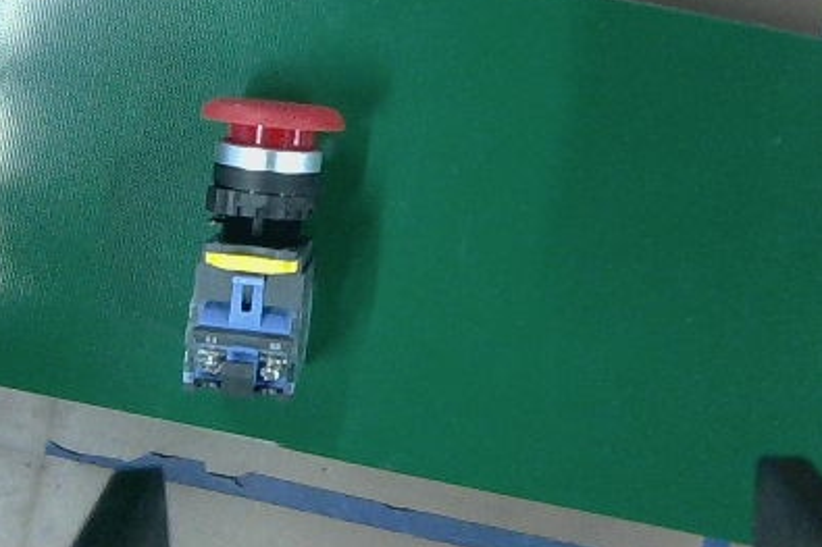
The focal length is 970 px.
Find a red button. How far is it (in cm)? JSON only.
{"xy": [263, 250], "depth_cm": 26.8}
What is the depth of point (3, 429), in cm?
36.5
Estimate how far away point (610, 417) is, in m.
0.28
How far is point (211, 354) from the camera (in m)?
0.27
